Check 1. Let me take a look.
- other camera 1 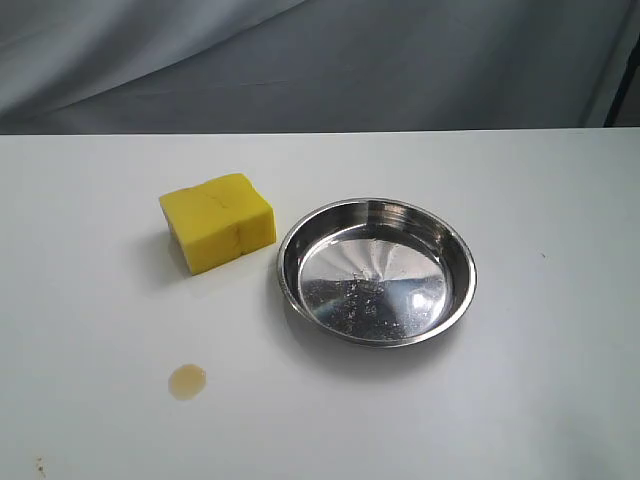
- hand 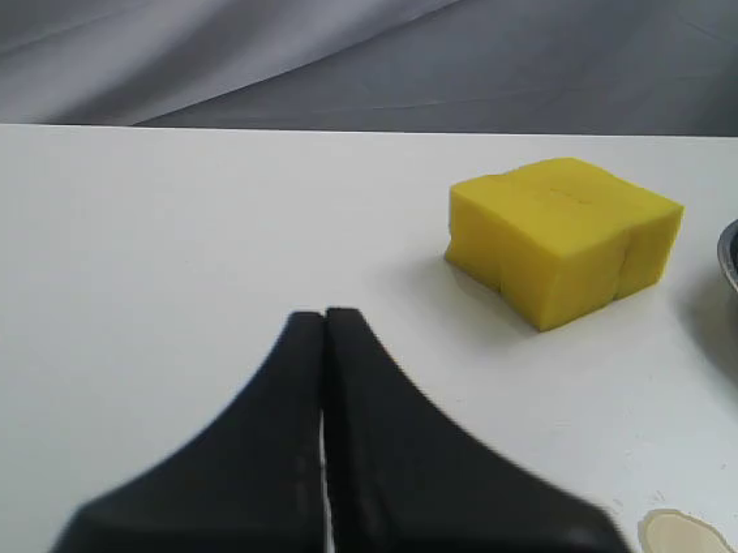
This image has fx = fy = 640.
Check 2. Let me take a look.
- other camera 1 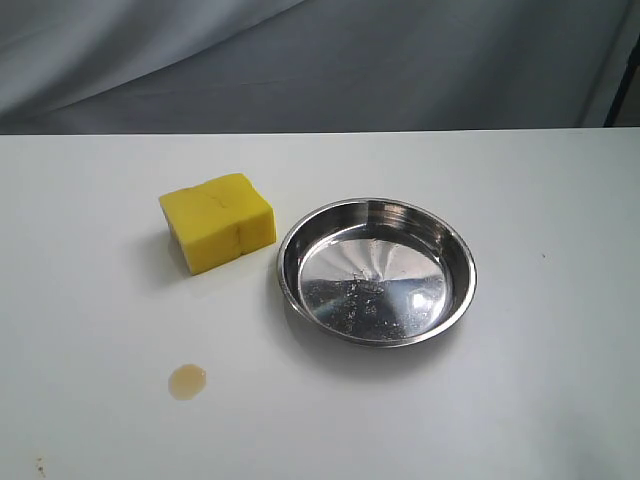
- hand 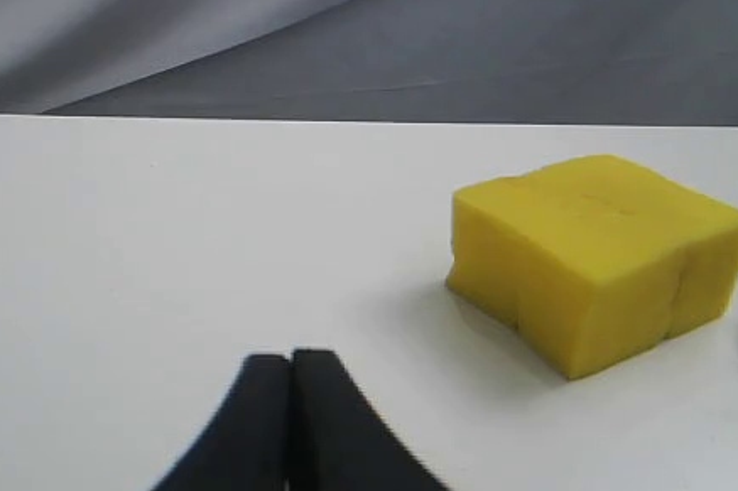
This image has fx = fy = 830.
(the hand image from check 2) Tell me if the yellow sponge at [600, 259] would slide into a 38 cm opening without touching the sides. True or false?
True.

